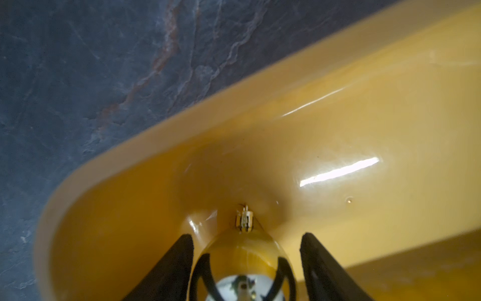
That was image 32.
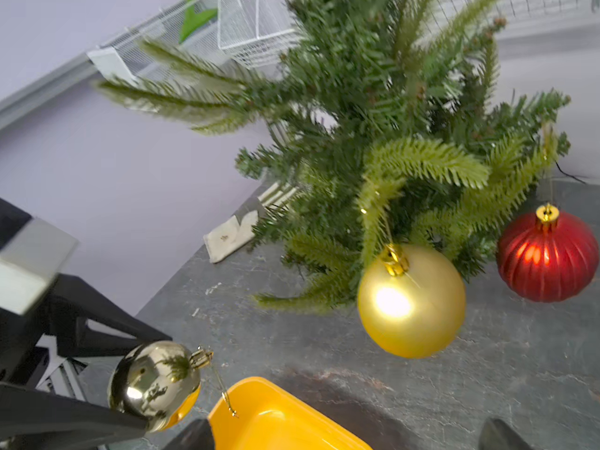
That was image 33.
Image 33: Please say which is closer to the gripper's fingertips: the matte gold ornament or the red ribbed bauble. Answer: The matte gold ornament.
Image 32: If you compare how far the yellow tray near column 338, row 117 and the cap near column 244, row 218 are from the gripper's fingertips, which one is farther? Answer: The yellow tray.
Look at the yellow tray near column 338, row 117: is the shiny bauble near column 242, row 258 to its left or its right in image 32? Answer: Left.
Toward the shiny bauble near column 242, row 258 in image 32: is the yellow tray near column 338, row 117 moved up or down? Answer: Down.
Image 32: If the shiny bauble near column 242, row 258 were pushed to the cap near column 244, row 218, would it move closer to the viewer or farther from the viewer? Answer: Farther.
